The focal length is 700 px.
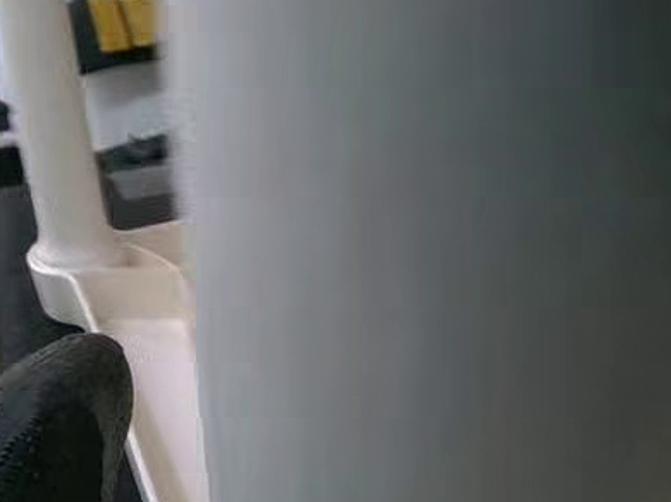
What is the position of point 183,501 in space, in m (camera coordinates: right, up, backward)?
(-0.053, -0.087, -0.235)

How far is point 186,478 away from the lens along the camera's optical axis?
24.3 cm

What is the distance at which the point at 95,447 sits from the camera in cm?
7.8

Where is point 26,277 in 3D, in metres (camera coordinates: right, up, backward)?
(-0.190, -0.016, -0.409)

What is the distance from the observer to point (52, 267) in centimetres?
34.9

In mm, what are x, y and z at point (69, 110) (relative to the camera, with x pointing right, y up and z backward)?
(-131, 69, -333)

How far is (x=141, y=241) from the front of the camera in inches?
14.59

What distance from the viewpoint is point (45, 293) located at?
0.35 meters

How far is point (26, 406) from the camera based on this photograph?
71 millimetres

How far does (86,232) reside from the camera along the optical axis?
35.7 cm

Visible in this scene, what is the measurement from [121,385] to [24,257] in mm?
382

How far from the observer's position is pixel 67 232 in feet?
1.16

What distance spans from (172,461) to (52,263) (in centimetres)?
15.1

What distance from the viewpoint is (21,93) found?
0.32 meters
